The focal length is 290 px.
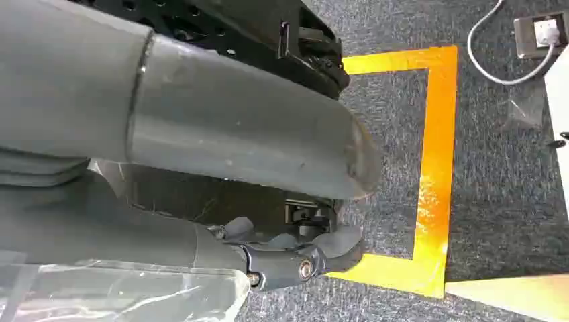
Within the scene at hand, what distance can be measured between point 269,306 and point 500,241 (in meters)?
0.558

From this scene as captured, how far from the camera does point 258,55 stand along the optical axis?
29.0cm

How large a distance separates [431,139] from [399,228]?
9.77 inches

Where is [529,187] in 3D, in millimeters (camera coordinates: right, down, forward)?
(530, 53, 622)

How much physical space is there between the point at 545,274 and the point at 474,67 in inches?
20.83

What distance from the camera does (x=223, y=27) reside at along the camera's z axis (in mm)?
260

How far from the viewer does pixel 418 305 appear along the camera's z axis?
2.053 ft

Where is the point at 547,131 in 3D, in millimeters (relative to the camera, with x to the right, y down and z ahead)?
(596, -72, 651)

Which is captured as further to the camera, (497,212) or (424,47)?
(424,47)

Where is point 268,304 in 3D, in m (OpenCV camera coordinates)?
(-0.044, 0.371, 0.755)

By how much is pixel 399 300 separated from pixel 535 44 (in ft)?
2.408

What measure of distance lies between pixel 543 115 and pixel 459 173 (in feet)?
0.755

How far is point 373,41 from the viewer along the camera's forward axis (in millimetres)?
955

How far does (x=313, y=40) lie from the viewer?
1.075 feet

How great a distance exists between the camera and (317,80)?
329 millimetres

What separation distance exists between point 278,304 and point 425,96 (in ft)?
2.253

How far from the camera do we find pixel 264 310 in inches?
29.67

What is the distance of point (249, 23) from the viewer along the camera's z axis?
26.7 centimetres

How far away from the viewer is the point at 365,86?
89.6cm

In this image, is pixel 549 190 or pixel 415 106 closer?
pixel 549 190
